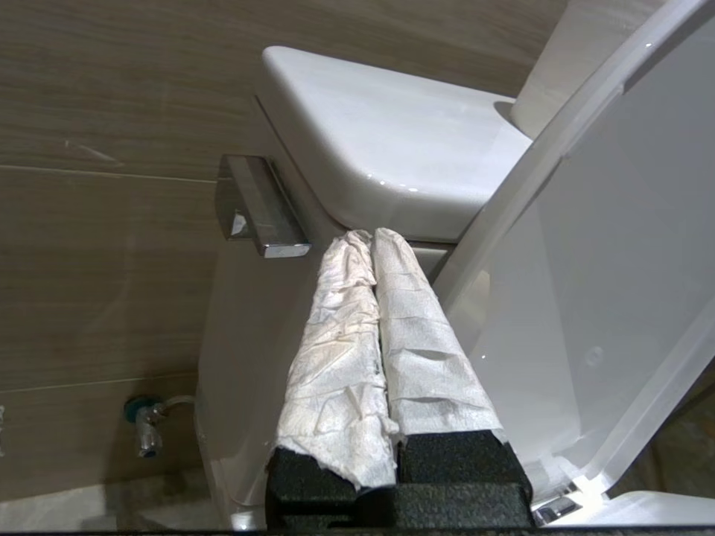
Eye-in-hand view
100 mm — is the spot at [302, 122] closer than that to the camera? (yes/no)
no
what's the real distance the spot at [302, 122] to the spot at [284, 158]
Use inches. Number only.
0.9
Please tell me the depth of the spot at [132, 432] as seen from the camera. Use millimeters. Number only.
657
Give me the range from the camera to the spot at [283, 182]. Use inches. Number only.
9.7
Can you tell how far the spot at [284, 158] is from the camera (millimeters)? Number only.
248
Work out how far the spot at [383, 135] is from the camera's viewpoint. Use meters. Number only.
0.229
